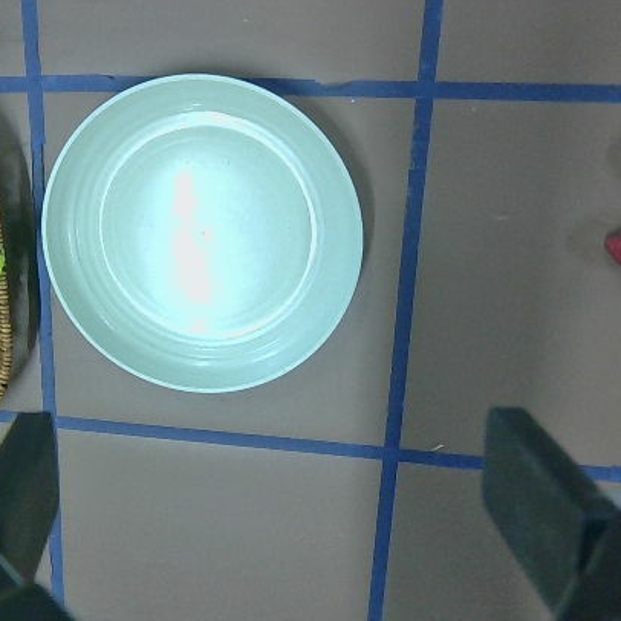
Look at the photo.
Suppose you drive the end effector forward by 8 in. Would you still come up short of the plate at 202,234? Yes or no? yes
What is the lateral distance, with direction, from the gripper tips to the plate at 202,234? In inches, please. 1.1 in to the left or so.
